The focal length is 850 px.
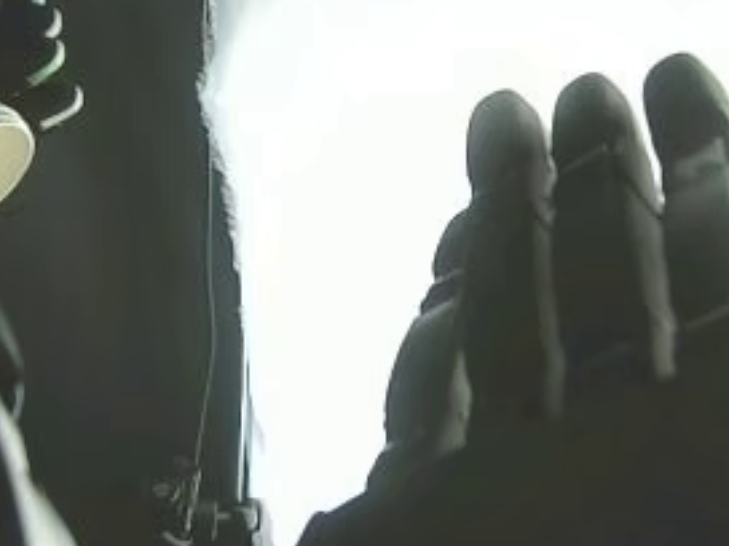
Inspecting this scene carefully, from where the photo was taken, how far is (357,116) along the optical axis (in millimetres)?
367

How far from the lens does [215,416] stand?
0.512 meters

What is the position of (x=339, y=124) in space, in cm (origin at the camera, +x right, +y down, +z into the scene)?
(-1.1, -6.7, 37.7)

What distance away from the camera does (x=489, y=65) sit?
0.312 m

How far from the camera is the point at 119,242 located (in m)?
0.465

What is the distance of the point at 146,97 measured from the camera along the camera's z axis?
426mm

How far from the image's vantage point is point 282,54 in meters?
0.383

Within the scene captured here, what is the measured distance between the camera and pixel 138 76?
0.420 metres

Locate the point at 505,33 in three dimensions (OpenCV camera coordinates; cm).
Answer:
(5.2, -8.8, 30.2)

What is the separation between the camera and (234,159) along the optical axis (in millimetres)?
439

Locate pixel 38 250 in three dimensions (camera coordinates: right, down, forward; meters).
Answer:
(-0.175, -0.013, 0.467)

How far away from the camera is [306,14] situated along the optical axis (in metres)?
0.364
